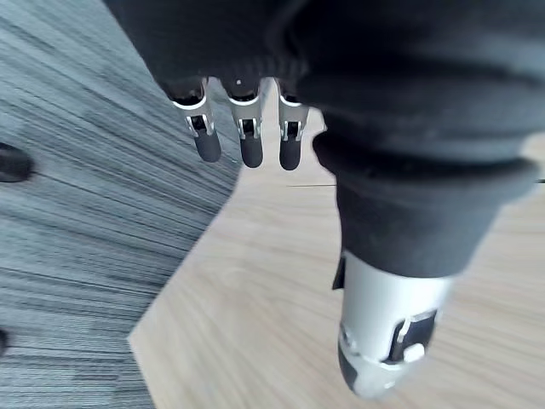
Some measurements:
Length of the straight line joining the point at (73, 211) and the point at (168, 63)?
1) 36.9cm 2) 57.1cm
2)
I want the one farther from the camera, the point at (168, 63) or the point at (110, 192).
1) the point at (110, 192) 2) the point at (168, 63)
1)
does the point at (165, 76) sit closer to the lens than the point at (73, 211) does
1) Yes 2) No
1)
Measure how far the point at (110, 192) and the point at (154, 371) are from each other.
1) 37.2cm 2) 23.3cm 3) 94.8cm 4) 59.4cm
1)
